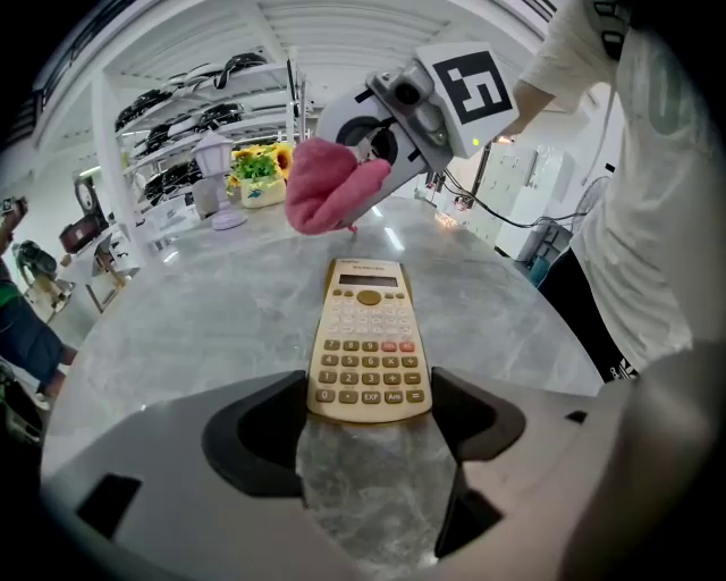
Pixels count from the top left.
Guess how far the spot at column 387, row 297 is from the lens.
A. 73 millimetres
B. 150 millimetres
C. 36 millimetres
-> B.
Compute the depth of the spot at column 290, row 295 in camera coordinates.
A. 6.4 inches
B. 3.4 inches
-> A.
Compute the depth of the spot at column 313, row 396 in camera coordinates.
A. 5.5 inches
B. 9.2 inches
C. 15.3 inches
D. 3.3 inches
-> D.
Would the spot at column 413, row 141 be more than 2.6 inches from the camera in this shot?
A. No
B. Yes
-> B.
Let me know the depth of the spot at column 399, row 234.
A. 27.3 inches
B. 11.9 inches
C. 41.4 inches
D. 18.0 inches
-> B.
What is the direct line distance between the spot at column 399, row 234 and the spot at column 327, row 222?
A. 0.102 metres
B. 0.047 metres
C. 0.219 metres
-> C.
